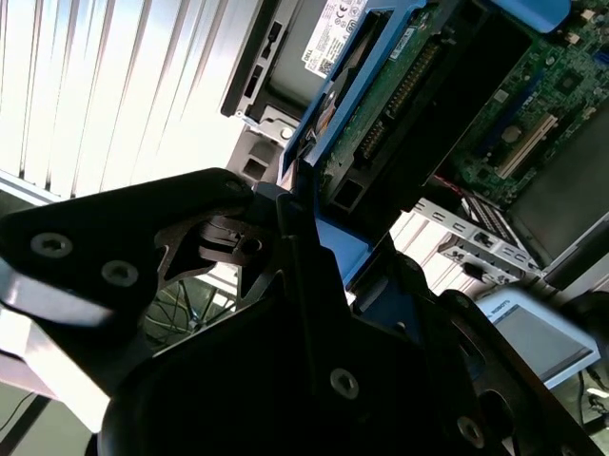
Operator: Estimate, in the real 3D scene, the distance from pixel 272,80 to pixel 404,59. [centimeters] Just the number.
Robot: 20.4
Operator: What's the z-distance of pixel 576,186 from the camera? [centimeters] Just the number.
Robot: 38.8
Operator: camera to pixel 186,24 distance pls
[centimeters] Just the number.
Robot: 43.7
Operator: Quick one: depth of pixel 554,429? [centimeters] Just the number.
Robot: 8.8
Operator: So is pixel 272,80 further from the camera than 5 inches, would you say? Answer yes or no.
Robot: yes
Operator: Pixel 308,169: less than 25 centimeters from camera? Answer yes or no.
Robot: yes
